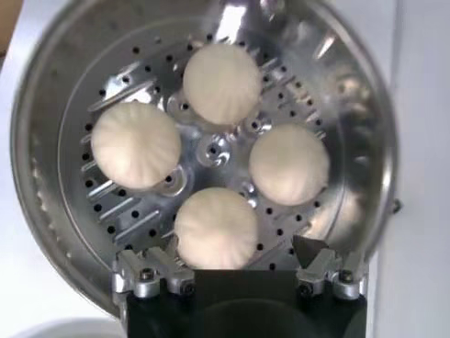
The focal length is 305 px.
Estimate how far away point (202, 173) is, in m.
0.294
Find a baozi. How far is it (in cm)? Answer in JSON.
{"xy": [217, 228], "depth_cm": 24.4}
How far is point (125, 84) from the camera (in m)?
0.292
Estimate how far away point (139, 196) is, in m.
0.281
